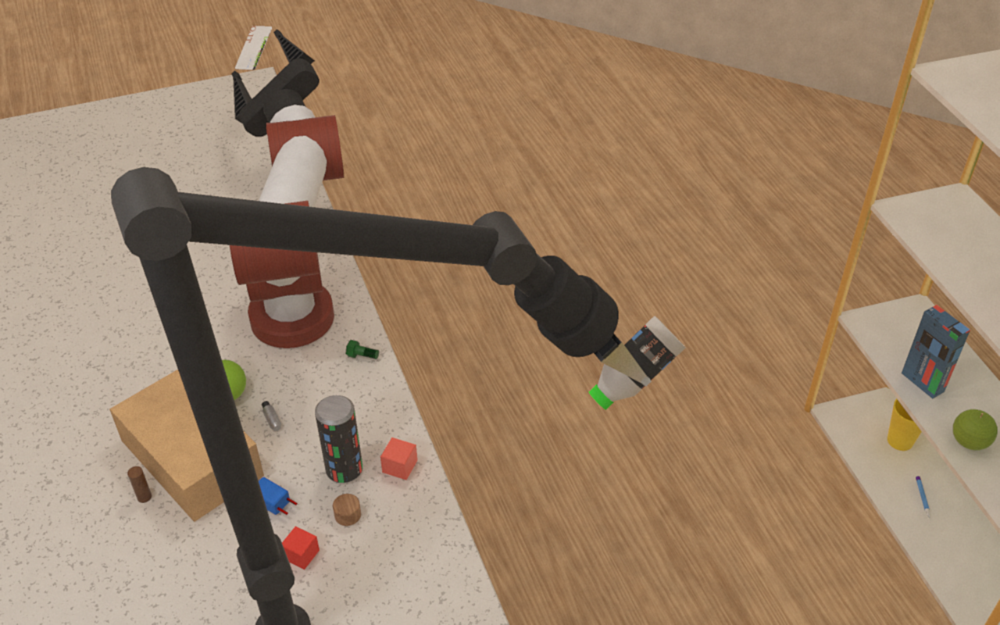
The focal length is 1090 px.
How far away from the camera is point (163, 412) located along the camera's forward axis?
1535mm

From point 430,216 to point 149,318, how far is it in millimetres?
1431

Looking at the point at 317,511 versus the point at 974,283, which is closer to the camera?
the point at 317,511

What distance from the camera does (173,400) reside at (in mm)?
1552

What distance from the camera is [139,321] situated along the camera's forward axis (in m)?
1.771

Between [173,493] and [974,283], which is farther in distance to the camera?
[974,283]

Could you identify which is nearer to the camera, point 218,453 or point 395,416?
point 218,453

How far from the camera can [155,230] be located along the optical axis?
2.817 feet

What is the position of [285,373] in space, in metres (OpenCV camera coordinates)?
(-0.331, 0.095, 1.687)

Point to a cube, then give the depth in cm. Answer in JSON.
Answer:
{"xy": [398, 458], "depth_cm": 151.9}

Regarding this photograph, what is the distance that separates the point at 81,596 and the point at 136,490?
0.156 meters

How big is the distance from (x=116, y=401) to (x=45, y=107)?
2.238 meters

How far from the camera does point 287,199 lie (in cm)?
154.3

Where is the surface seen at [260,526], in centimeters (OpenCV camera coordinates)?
(-25.6, 22.9, 116.7)

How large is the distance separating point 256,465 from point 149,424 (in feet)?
0.522

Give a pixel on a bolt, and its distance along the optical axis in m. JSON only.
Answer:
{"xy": [360, 350], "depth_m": 1.697}

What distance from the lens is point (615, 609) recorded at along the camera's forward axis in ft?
7.281

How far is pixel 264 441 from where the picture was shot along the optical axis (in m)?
1.592

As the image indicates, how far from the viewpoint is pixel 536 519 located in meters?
2.378
